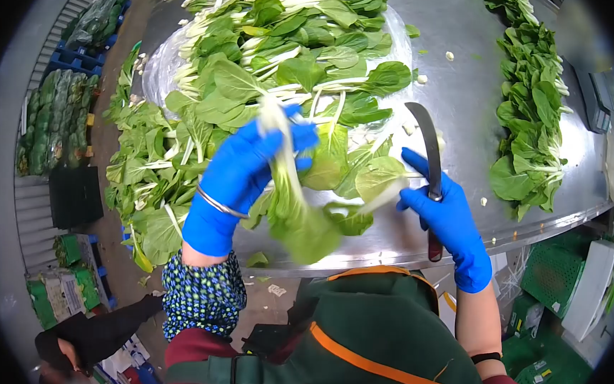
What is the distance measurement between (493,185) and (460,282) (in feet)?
1.055

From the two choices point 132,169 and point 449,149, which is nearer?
point 449,149

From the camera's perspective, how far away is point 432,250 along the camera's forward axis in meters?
0.276

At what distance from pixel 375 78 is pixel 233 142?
12.19 inches

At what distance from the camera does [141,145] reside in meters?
0.462

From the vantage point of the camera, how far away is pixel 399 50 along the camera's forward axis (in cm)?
37.0

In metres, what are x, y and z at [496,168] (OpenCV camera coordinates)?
(0.447, -0.057, 0.368)

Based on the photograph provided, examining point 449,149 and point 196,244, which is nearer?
point 196,244

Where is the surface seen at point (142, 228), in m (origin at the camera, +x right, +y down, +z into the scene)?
(-0.519, 0.114, 0.539)

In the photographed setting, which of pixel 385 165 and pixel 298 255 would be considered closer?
pixel 298 255

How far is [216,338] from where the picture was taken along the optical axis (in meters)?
0.214

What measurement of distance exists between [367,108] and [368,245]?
294 mm

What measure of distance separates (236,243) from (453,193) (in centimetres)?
45.3

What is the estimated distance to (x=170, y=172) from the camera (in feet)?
1.518

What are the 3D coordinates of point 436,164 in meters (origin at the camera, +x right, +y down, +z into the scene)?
(0.136, -0.029, 0.201)

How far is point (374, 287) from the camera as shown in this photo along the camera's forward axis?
0.352 meters

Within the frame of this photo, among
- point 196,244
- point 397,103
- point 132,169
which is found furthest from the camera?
point 132,169

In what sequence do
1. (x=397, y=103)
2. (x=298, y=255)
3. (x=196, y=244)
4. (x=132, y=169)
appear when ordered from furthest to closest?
(x=132, y=169) → (x=397, y=103) → (x=298, y=255) → (x=196, y=244)

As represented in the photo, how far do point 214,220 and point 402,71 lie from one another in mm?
423

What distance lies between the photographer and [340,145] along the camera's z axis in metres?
0.399

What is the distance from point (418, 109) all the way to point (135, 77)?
0.915m

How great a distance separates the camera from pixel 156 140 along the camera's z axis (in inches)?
17.20

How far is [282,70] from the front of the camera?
387 mm
